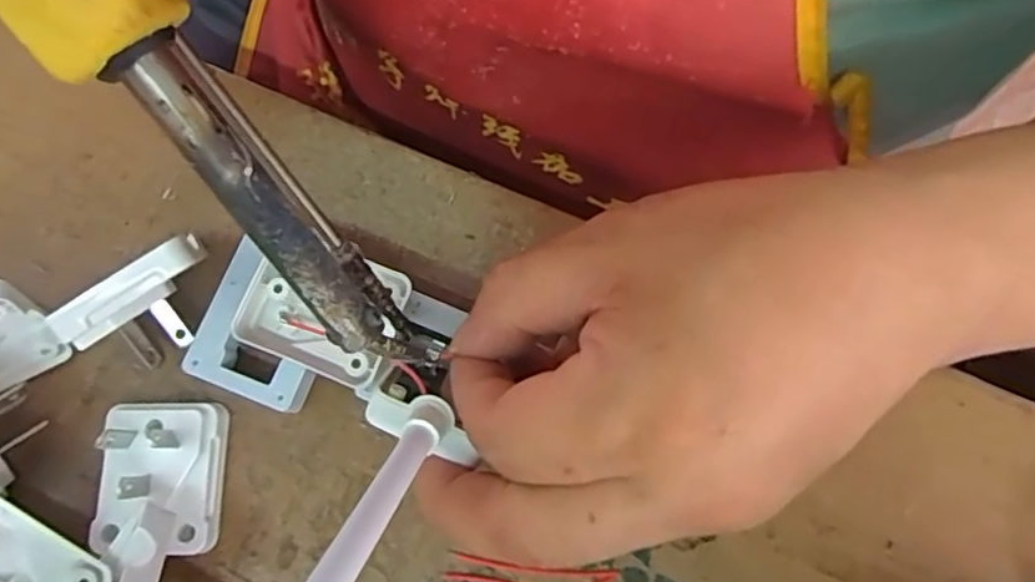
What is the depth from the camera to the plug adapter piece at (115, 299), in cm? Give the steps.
Edges: (59, 341), (205, 251)
True size parallel to the image plane ≈ 5.7 cm
Size in the image = sqrt((205 - 59)^2 + (341 - 251)^2) = 172 px
Focal length ≈ 700 px
Depth = focal length * true size / size in the image = 700 * 5.7 / 172 = 23.2 cm
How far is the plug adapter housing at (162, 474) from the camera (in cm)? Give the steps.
Edges: (170, 402), (170, 556)
True size parallel to the image plane ≈ 5.0 cm
Size in the image = 556 - 402 = 154 px
Depth = focal length * true size / size in the image = 700 * 5.0 / 154 = 22.7 cm
